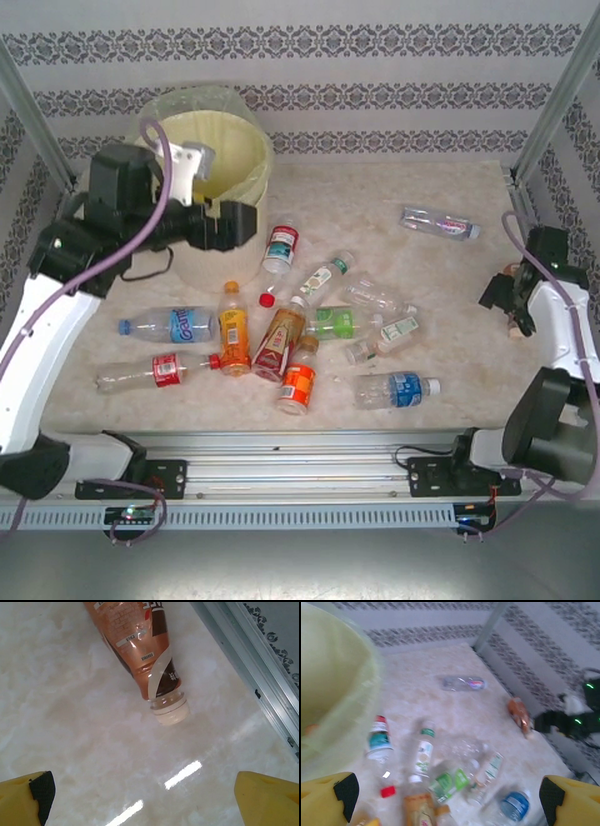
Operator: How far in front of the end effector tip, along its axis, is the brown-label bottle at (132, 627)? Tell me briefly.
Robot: 0.092 meters from the fingertips.
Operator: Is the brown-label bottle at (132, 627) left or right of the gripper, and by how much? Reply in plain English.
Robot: 0.008 meters to the left to line up with the brown-label bottle at (132, 627).
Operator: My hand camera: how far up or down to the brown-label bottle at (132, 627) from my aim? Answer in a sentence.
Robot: Shift 0.060 meters up to line up.
